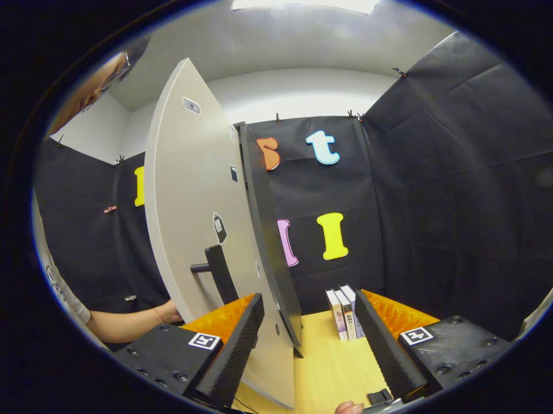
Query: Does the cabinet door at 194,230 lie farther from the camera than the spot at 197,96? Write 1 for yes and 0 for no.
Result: 0
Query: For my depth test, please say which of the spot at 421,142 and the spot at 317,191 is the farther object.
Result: the spot at 317,191
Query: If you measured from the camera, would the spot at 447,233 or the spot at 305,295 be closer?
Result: the spot at 447,233
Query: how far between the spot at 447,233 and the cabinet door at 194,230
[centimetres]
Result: roughly 85.7 cm
